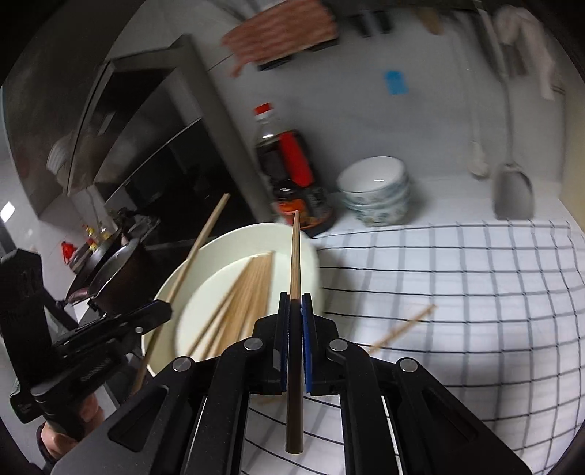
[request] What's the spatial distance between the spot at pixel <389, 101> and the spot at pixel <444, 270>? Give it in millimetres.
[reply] 290 mm
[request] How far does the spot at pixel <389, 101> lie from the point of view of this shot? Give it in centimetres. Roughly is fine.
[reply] 30 cm
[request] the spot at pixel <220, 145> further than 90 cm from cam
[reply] no
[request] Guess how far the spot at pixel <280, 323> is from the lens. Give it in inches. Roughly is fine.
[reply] 4 in
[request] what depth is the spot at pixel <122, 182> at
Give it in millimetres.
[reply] 607 mm
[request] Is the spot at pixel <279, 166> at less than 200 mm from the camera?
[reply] no
